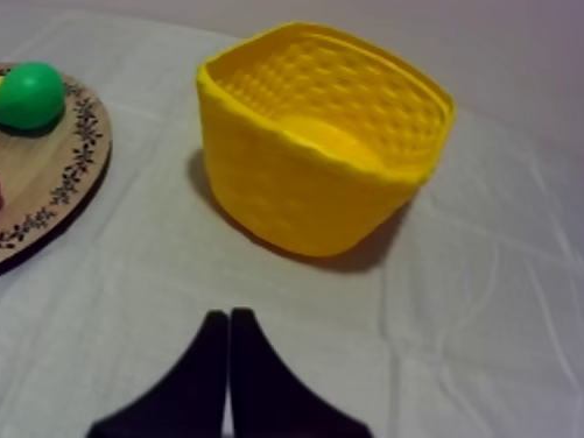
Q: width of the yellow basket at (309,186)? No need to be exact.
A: 16 cm
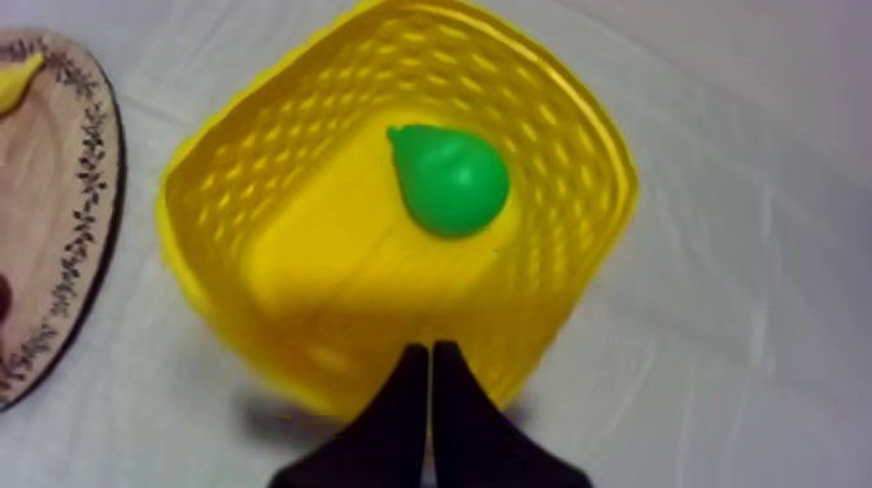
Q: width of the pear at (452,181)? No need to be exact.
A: 6 cm
